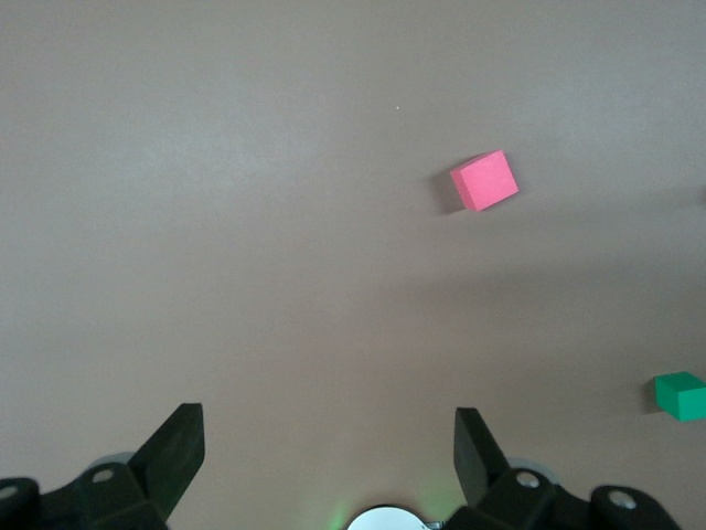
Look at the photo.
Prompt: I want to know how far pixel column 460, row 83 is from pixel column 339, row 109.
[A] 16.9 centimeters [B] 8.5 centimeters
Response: A

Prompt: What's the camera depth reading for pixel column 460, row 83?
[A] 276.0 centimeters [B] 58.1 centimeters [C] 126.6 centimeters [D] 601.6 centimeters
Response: B

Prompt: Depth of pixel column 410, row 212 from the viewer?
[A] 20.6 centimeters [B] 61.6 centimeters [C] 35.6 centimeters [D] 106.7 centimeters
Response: B

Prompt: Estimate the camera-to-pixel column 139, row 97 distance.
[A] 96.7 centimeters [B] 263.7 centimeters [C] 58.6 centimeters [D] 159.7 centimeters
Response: C

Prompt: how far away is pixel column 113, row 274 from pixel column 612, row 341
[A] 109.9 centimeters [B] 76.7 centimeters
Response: B

